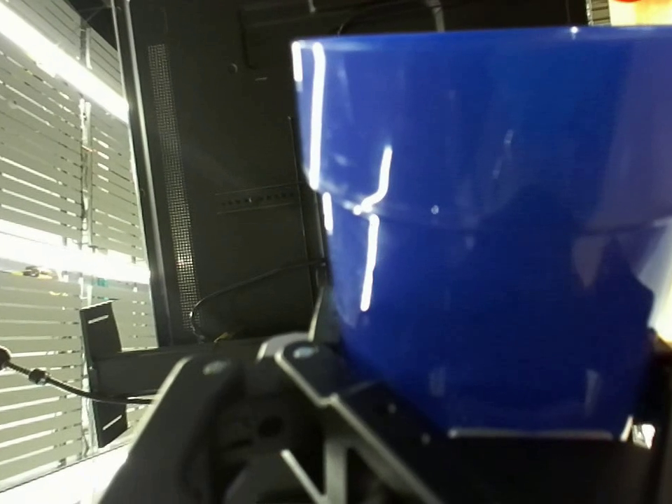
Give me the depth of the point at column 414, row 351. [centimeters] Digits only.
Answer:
10.7
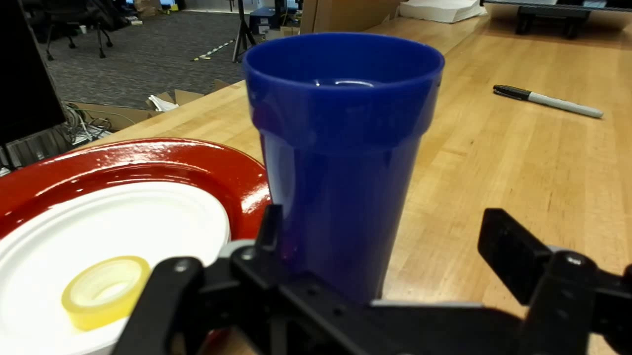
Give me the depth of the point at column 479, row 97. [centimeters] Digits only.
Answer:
54.5
